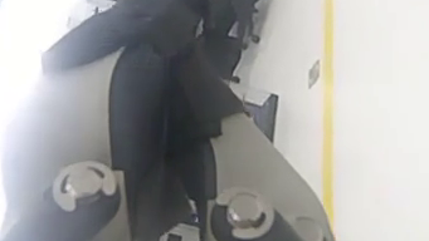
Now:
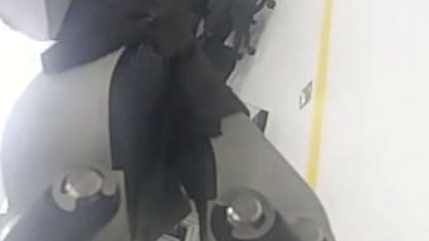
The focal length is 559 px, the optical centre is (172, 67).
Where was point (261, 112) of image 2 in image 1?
[271, 96]
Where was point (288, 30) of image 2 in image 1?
[290, 16]
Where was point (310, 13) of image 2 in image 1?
out of view
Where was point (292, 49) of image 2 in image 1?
[296, 32]
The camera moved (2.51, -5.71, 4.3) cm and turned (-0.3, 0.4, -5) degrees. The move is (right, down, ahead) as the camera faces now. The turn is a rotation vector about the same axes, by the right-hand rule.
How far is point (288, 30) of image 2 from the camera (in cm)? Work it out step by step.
Match in image 1: (290, 16)
Lens distortion: small
Corrected for the turn = (290, 16) rotated by (0.3, -0.4, 5) degrees = (290, 23)
Parallax in y = 23 - 30 = -7 px, too small to triangulate
Depth by eye: about 365.8 cm
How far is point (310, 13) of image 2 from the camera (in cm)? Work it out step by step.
Match in image 1: out of view, so can't triangulate
Depth by eye: about 339.9 cm
